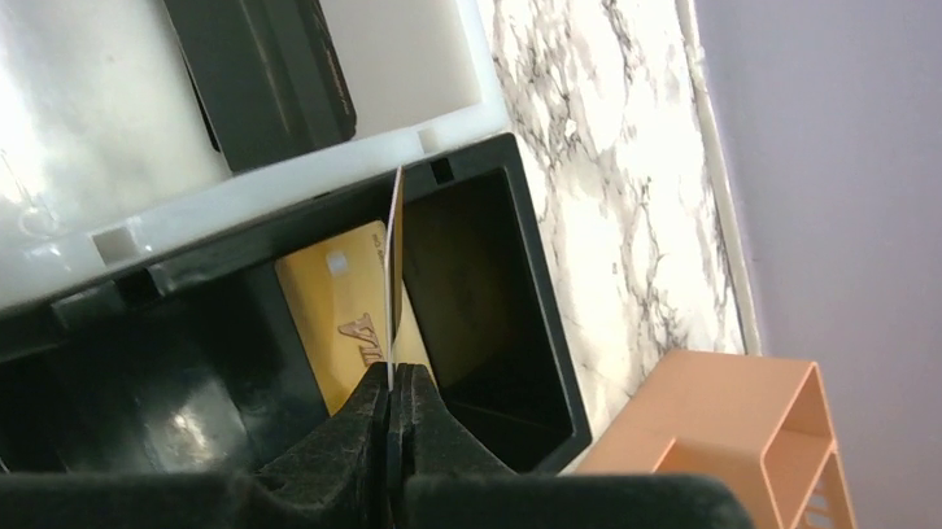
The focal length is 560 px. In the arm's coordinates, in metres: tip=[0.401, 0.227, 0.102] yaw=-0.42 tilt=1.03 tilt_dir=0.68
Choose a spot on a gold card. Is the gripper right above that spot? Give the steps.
Gold card: at (328, 274)
Going straight down, the gripper lands at: (271, 350)
Gap right in the picture ≈ 0.024 m
Gap up in the picture ≈ 0.029 m
Picture right, in the arm's axes = (cos(yaw), sin(yaw)) = (cos(-0.42), sin(-0.42)) = (0.913, -0.408)
Picture up, in the arm's axes = (-sin(yaw), cos(yaw)) = (0.408, 0.913)
Move = gap right · picture right + gap up · picture up = 0.024 · (0.913, -0.408) + 0.029 · (0.408, 0.913) = (0.034, 0.017) m
Target = tip + move = (0.401, 0.227) + (0.034, 0.017) = (0.435, 0.244) m
Distance to move = √(0.034² + 0.017²) = 0.038 m
Lined up (within 0.02 m)? 0.038 ≥ 0.02, so no
